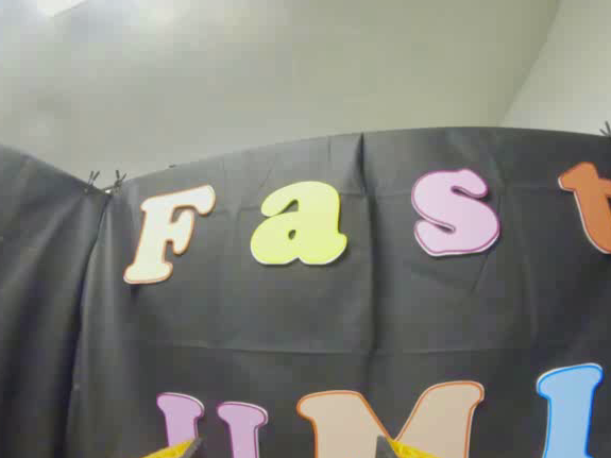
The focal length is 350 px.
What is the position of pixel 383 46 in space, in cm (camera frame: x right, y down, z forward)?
(44.1, -127.3, 175.9)

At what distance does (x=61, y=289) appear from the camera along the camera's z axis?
0.81m

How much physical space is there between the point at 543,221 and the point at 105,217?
50.17 inches

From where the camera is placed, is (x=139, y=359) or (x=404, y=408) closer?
(x=404, y=408)

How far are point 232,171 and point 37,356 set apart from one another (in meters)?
0.80

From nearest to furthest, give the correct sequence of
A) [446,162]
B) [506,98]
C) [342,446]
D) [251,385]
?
[342,446]
[251,385]
[446,162]
[506,98]

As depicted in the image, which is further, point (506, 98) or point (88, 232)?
point (506, 98)

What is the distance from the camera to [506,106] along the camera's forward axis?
6.486 feet

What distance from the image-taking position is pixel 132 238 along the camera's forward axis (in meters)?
0.97

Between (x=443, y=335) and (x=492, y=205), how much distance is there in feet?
1.18

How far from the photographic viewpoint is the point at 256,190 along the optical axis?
36.19 inches

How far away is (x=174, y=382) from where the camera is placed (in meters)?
0.68

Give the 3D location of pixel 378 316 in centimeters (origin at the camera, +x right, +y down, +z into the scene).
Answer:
(14.7, 19.4, 65.8)

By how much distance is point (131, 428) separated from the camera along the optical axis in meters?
0.64

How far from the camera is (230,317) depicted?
28.82 inches

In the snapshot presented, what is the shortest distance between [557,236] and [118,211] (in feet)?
4.10

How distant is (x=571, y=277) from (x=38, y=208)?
1.41 meters

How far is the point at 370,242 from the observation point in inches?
29.30

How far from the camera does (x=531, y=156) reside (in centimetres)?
75.2

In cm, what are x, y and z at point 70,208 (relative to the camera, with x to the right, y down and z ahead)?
(-76.1, -12.2, 96.5)

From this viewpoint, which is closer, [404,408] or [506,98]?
[404,408]

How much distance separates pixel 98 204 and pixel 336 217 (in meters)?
0.84

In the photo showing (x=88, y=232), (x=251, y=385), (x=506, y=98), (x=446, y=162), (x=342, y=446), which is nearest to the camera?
(x=342, y=446)
